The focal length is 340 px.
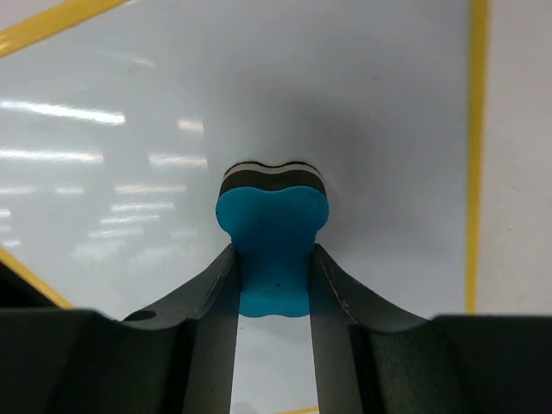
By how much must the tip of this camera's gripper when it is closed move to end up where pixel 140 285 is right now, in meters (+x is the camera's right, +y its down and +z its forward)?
(-0.072, 0.022, 0.031)

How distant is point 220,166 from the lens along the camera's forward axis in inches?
5.88

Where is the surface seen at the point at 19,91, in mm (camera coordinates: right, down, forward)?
(-97, -45, 126)

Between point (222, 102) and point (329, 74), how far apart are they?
0.04 m

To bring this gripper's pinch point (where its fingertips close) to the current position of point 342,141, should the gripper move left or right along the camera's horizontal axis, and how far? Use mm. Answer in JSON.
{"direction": "right", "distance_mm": 29}

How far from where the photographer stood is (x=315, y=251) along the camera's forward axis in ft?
0.43

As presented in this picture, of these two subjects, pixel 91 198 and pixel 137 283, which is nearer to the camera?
pixel 91 198

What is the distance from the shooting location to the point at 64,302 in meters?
0.19

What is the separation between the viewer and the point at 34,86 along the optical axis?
12.6cm

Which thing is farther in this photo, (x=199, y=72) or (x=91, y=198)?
(x=91, y=198)

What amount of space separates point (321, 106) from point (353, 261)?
0.237ft

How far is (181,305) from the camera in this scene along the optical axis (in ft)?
0.26

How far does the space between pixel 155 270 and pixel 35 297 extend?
0.07 meters

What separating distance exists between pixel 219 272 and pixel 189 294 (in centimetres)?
1.8

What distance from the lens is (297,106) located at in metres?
0.14

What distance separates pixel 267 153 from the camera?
5.78 inches

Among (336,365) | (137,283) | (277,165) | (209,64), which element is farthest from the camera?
(137,283)

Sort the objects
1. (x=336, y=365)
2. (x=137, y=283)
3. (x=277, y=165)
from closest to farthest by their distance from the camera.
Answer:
(x=336, y=365), (x=277, y=165), (x=137, y=283)

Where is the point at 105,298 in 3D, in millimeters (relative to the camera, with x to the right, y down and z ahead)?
(-97, 49, 189)

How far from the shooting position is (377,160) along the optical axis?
146 millimetres

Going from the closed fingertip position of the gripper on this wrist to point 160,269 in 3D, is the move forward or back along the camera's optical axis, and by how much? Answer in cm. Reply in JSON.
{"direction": "forward", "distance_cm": 2.5}

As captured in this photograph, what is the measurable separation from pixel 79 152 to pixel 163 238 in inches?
2.09

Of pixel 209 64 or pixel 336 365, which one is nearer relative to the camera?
pixel 336 365

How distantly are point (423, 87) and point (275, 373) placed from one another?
0.681 ft

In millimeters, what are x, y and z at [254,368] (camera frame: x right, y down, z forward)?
(-16, 112, 238)

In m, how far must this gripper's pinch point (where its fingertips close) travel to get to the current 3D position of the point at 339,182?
0.04

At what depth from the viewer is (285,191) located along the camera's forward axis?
128 millimetres
